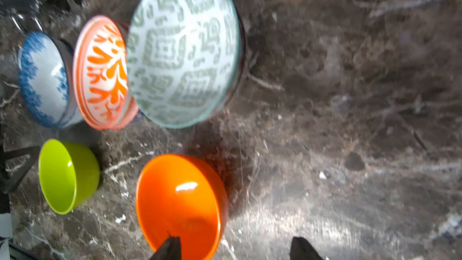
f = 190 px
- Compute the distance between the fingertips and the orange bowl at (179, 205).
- approx. 16.8 cm
